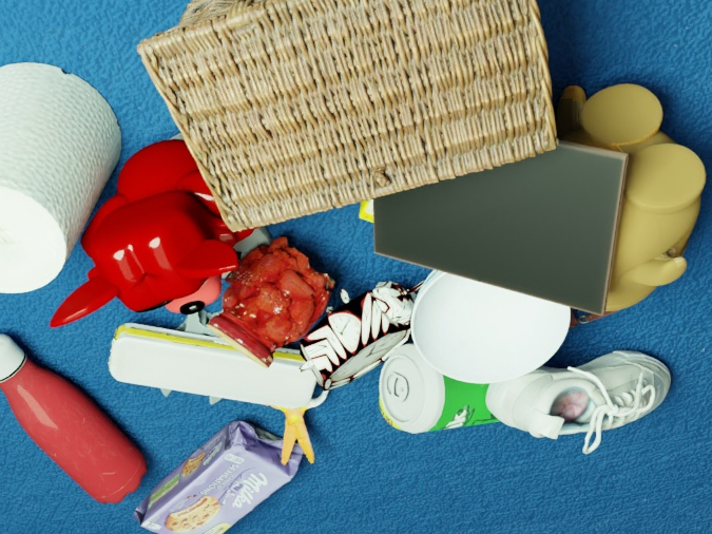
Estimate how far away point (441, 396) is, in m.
0.94
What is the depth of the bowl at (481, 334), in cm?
90.4
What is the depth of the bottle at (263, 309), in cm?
91.0
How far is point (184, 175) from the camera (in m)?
0.89
